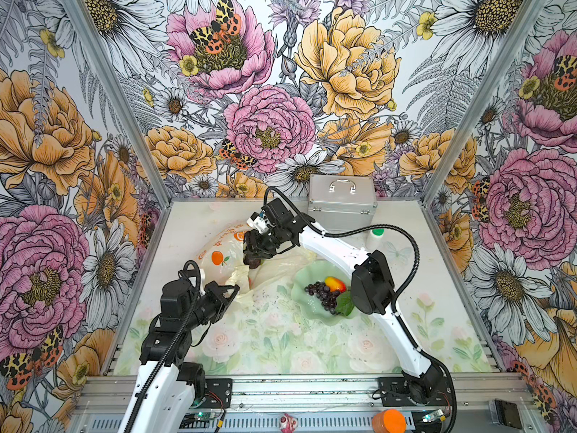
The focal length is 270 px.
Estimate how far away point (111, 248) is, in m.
0.896
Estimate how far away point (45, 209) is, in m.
0.645
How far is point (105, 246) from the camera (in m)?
0.867
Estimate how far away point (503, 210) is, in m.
0.852
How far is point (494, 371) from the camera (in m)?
0.812
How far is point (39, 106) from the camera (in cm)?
63.3
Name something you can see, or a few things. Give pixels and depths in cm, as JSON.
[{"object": "orange round cap", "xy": [384, 421], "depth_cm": 62.7}, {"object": "pink white small figure", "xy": [288, 424], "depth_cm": 66.7}, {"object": "aluminium base rail", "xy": [259, 403], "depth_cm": 74.2}, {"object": "black device on rail", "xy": [503, 412], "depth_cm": 70.5}]
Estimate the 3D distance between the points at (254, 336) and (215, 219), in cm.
53.6
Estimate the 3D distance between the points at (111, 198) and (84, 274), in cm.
25.8
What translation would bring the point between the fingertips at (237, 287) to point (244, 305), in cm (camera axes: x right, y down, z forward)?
2.4, 4.5, -2.0
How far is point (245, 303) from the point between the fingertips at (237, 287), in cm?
5.5
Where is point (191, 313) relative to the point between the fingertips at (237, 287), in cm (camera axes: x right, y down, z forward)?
-8.1, 3.0, -14.1
